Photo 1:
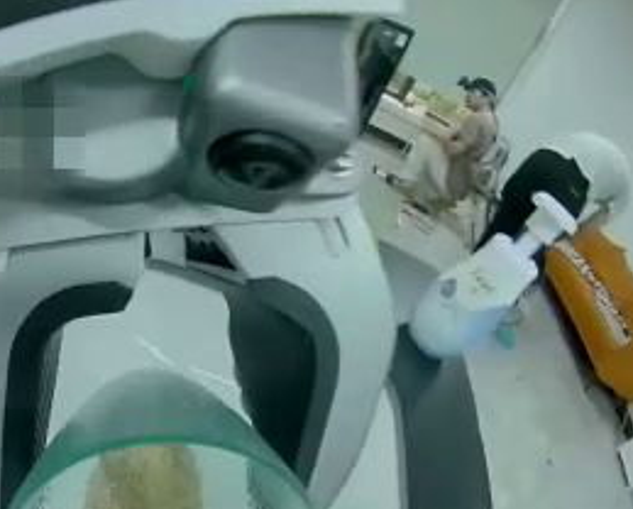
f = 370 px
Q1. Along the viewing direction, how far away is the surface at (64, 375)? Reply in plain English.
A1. Close to 0.183 meters.

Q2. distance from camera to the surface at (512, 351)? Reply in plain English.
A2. Depth: 2.251 meters.

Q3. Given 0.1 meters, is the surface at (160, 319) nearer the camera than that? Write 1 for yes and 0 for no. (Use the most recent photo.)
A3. 0

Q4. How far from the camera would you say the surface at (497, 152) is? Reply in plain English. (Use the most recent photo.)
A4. 2.786 meters.

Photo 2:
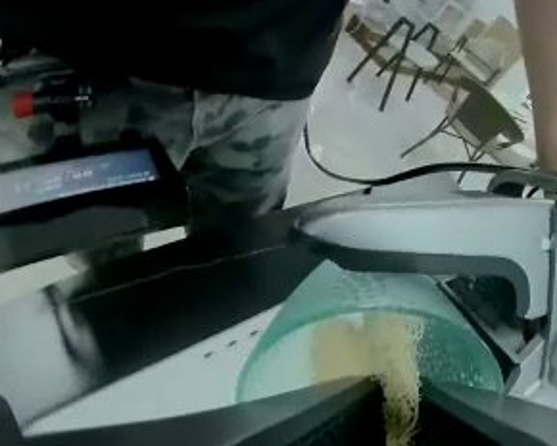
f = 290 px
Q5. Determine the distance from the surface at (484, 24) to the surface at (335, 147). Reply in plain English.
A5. About 2.964 meters.

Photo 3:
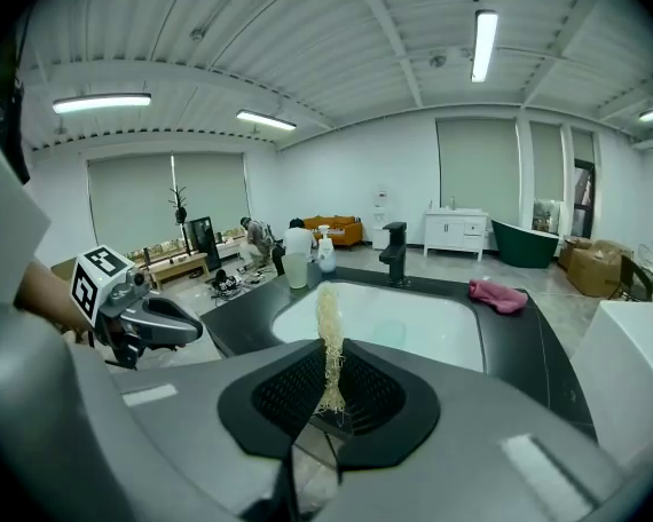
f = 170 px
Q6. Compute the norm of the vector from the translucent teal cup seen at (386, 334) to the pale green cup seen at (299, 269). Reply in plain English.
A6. They're about 0.315 meters apart.

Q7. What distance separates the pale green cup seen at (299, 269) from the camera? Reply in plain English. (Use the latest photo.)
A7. It's 0.531 meters away.

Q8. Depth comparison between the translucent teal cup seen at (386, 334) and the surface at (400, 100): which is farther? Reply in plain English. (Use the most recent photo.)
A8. The surface at (400, 100).

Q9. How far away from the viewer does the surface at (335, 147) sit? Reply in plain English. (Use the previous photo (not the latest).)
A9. I'd estimate 1.715 meters.

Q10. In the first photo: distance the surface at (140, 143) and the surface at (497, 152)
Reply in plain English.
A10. Straight line: 3.108 meters.

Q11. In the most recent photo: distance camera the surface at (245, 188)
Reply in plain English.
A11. 4.185 meters from the camera.

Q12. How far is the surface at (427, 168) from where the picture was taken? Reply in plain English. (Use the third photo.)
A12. The surface at (427, 168) sits about 2.706 meters away.

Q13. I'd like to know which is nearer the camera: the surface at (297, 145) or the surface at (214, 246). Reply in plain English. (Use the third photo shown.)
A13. Going with the surface at (214, 246).

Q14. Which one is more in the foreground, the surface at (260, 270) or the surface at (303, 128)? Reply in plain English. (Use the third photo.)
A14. The surface at (260, 270), it seems.

